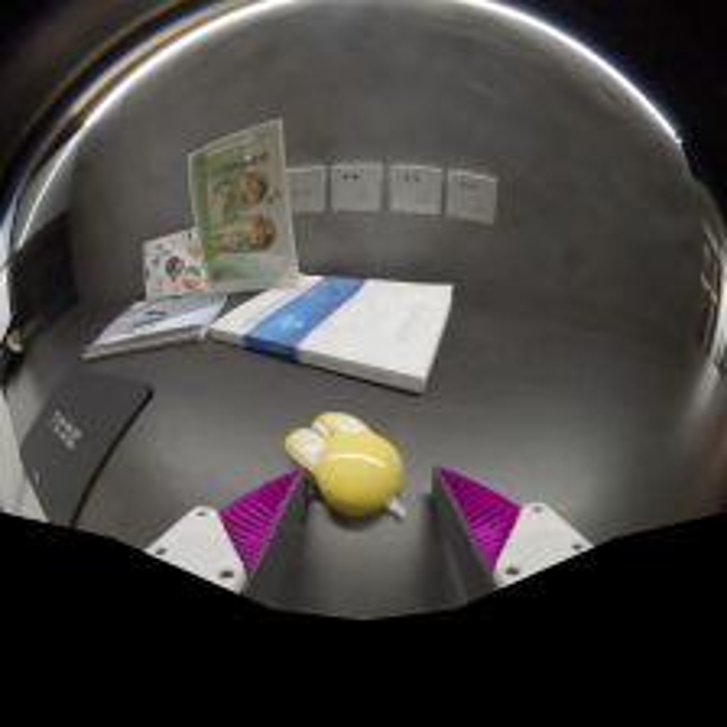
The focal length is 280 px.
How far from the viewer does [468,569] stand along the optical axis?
78 millimetres

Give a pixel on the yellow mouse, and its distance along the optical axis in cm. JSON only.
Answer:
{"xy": [348, 465], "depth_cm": 16.2}

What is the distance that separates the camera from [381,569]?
0.467 feet

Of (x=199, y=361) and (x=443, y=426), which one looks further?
(x=199, y=361)

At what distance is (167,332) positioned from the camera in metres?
0.358

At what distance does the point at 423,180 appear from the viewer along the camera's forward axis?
16.11 inches

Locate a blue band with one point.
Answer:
[303, 316]

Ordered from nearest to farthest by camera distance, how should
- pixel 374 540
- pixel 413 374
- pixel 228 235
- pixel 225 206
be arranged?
1. pixel 374 540
2. pixel 413 374
3. pixel 225 206
4. pixel 228 235

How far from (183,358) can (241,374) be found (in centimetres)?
11.2

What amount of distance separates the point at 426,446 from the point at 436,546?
3.54 inches

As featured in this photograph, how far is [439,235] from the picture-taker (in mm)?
463

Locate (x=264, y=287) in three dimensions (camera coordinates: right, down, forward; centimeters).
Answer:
(-18.3, -13.8, 48.7)

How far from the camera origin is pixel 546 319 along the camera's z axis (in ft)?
1.444

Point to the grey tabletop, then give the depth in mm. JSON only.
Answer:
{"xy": [537, 407], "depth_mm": 260}

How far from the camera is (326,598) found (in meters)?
0.123

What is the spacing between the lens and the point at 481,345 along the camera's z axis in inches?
14.18

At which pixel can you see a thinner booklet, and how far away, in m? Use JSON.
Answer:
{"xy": [163, 322], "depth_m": 0.404}

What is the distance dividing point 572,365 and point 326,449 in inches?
14.14

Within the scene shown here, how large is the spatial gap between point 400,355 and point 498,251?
0.330 m

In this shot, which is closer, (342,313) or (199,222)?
(342,313)

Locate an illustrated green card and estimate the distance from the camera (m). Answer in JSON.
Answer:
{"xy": [241, 206], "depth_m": 0.405}

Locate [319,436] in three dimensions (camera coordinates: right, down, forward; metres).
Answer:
(-0.033, 0.055, 0.204)
